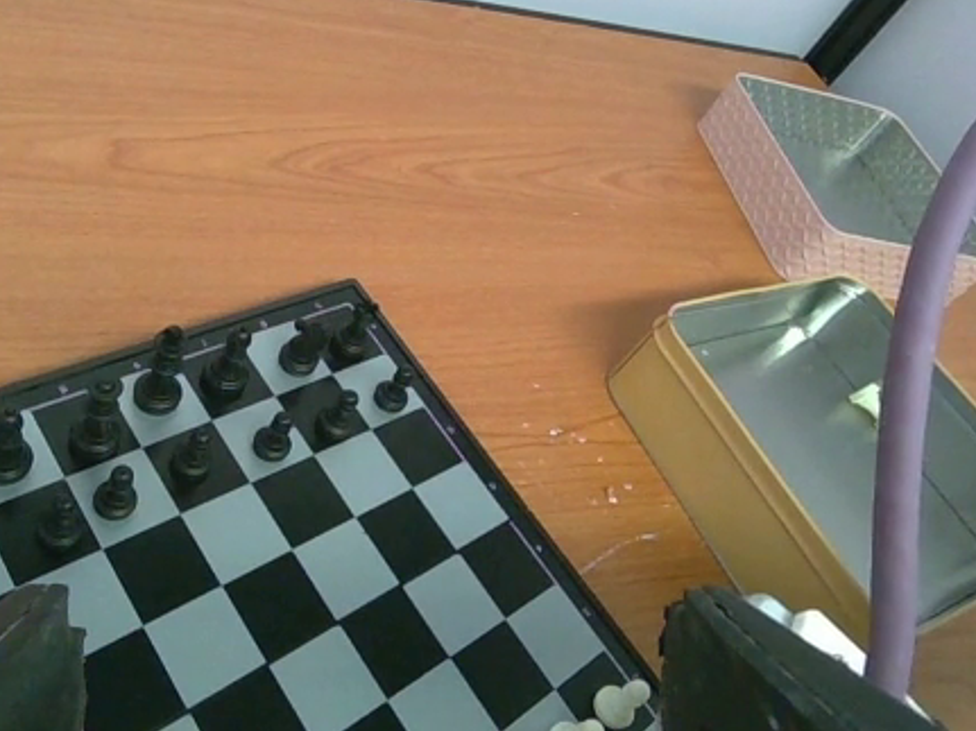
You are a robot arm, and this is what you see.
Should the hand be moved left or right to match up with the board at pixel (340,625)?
left
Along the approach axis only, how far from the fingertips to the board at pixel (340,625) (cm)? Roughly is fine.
18
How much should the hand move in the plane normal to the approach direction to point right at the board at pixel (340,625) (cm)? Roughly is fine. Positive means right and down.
-1, 17
